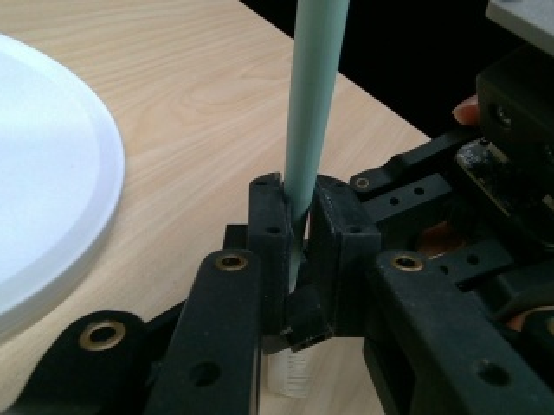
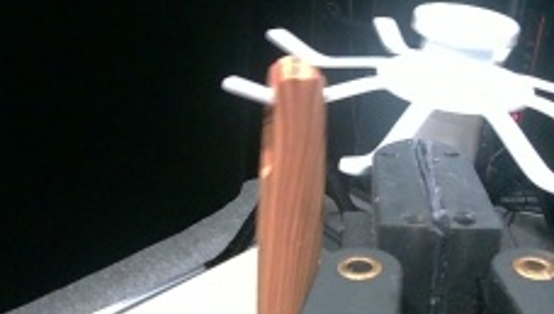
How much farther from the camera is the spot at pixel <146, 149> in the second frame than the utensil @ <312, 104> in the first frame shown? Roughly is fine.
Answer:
1.45 m.
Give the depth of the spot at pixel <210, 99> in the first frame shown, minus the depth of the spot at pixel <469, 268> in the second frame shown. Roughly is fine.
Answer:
0.22 m.
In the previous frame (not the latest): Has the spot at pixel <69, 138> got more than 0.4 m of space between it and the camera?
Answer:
No.
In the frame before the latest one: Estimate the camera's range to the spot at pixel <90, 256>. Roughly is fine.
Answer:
Approx. 0.17 m.
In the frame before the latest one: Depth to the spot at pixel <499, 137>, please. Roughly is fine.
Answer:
Approx. 0.12 m.
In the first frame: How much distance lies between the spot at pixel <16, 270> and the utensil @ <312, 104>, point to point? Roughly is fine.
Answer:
Approx. 0.14 m.
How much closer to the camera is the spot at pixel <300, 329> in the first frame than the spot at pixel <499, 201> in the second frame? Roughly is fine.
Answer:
1.86 m.
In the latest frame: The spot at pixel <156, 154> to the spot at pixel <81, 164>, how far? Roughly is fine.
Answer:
Approx. 0.21 m.
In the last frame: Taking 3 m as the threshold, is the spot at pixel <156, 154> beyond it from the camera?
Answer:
No.
